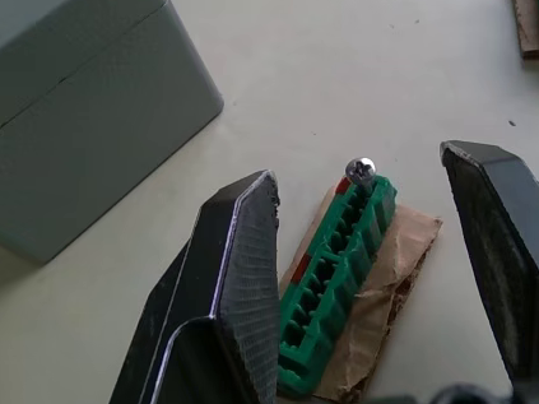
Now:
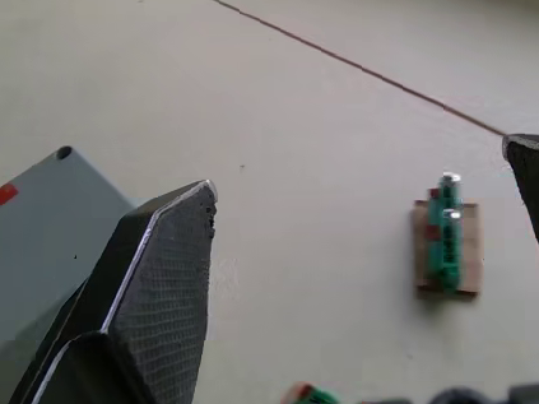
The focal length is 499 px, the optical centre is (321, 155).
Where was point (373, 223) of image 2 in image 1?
out of view
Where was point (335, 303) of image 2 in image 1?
[411, 83]
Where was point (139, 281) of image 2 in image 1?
on the gripper
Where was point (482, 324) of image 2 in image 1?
out of view
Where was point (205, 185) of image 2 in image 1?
on the gripper
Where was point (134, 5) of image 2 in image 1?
out of view
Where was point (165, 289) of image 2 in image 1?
on the gripper
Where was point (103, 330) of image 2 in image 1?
on the gripper
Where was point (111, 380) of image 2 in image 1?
on the gripper
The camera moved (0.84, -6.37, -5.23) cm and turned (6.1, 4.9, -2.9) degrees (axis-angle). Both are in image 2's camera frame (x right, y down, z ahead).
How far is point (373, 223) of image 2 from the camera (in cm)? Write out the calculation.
Same point in image 1: out of view, so can't triangulate
Depth by eye ≈ 22.4 cm
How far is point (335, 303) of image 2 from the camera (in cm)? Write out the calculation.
Same point in image 1: (411, 83)
Lens distortion: small
With the camera's turn undone = (411, 83) rotated by (-6.1, -4.9, 2.9) degrees = (369, 141)
Shift in y = 141 - 303 = -162 px
Pixels from centre = 141 - 155 = -14 px
Depth = (focal length × move down - pixels from centre × move ahead) / shift = (499 × (-6.37) - (-14) × (-5.23)) / (-162) = (-3178.63 - 73.22) / (-162) = -3251.85 / (-162) = 20.1 cm
